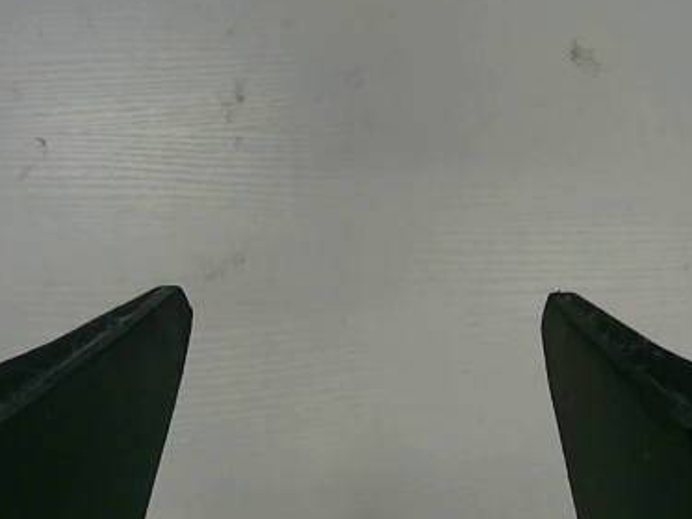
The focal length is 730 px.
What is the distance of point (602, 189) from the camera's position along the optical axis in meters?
0.39

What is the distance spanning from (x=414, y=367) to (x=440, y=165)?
0.347 feet

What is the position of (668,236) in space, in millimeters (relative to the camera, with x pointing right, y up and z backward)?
(183, 13, -399)

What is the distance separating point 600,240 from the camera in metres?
0.39

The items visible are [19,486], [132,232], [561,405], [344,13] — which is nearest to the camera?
[19,486]

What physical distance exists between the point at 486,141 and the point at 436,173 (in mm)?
34

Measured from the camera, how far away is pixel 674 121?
1.324 feet

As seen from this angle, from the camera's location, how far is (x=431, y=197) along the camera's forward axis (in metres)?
0.38

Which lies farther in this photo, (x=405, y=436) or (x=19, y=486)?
(x=405, y=436)

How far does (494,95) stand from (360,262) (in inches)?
4.62

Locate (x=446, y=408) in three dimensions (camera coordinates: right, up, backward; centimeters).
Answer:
(5.2, -7.6, -37.3)

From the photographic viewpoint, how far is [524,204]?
1.265 ft

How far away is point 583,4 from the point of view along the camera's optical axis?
0.40 m

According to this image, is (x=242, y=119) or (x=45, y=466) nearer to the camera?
(x=45, y=466)

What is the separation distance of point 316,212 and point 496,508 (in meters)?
0.18

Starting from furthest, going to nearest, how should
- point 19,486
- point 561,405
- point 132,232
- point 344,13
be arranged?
point 344,13 → point 132,232 → point 561,405 → point 19,486

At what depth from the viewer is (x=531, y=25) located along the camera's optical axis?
392mm

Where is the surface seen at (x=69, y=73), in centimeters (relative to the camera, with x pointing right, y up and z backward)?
(-13.3, 9.0, -35.2)

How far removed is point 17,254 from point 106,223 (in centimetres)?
4.2

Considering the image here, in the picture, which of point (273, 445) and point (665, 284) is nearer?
point (273, 445)

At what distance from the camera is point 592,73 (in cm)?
39.7

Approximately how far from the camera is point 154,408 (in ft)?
0.44
